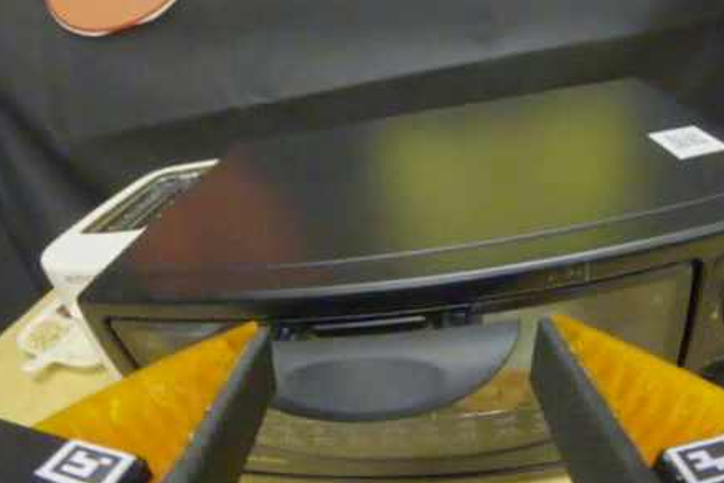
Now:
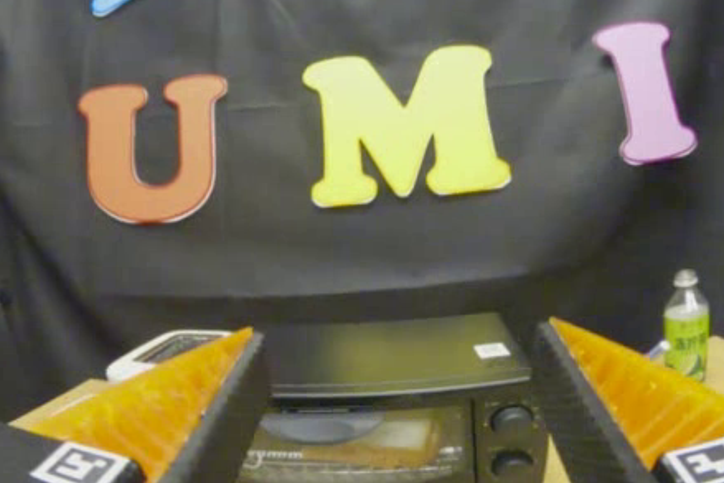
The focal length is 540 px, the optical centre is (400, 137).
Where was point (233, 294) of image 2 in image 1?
[240, 103]
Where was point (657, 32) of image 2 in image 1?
out of view
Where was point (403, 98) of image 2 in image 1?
out of view
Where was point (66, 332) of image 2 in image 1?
[54, 196]
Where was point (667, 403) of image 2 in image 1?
on the gripper
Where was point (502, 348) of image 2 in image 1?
[704, 137]
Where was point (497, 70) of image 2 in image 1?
out of view
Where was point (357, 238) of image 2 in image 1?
[398, 1]
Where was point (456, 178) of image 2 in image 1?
out of view
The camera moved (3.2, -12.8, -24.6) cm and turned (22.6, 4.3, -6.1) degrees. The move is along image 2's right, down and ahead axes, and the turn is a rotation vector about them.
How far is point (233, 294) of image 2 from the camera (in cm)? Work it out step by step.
In image 1: (240, 103)
Lens distortion: too large to triangulate
Depth by eye ≈ 86.1 cm
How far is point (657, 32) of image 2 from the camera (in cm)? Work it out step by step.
In image 1: out of view, so can't triangulate
Depth by eye ≈ 98.1 cm
